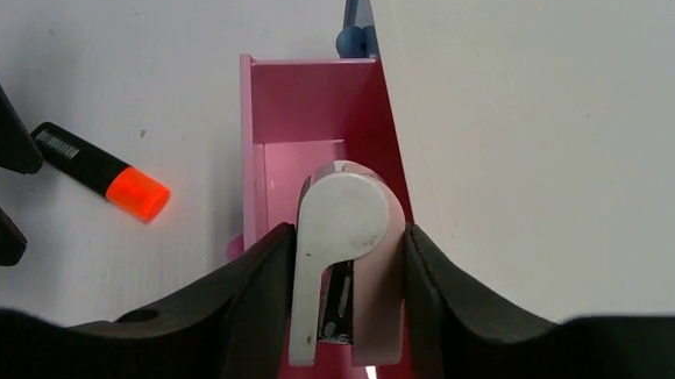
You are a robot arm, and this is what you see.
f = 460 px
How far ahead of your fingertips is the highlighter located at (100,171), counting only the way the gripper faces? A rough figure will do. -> The highlighter located at (100,171) is 118 mm ahead.
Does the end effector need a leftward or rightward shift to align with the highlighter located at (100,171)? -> Left!
